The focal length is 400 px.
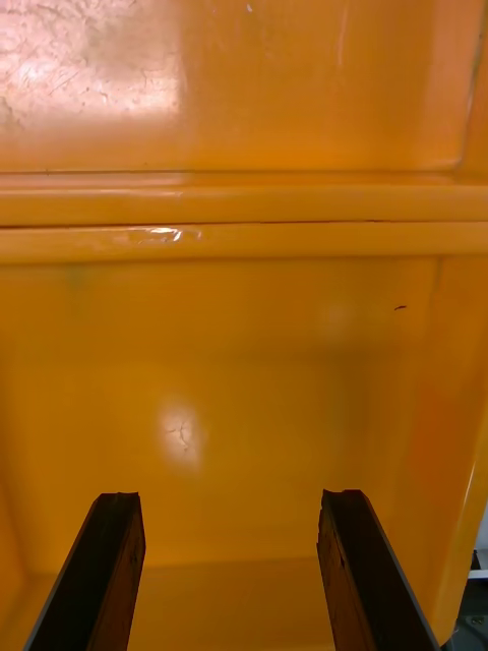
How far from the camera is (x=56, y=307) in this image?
24.4 cm

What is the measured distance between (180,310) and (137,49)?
0.465 ft

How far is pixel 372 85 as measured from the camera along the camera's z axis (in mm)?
213

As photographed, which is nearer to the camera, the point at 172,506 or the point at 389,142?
the point at 389,142

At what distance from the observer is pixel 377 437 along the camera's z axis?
11.54 inches

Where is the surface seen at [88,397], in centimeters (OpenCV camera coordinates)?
(-9.7, 5.5, 26.7)

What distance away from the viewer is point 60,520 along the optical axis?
0.303 metres

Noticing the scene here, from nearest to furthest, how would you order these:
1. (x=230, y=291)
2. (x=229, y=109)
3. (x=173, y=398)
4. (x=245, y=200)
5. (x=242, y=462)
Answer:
1. (x=245, y=200)
2. (x=229, y=109)
3. (x=230, y=291)
4. (x=173, y=398)
5. (x=242, y=462)

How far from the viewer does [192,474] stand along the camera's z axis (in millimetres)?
294

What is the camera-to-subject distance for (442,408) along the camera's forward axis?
254 mm

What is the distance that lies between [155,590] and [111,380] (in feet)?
0.592

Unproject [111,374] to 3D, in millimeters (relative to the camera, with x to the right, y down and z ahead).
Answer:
(-81, 39, 262)

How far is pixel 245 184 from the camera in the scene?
6.70 inches

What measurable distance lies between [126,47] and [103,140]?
4.7 cm

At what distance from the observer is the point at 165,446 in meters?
0.284

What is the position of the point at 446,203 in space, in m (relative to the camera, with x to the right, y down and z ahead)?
(0.092, -0.048, 0.171)

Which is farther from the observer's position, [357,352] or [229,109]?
[357,352]

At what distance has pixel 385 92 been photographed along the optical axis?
21.4 cm

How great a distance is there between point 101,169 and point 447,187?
174mm

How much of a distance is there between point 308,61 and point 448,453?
24.3 centimetres

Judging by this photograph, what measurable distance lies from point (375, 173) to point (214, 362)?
0.151 meters

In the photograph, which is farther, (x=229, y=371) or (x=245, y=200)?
(x=229, y=371)

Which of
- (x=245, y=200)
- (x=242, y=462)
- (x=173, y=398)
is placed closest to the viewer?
(x=245, y=200)
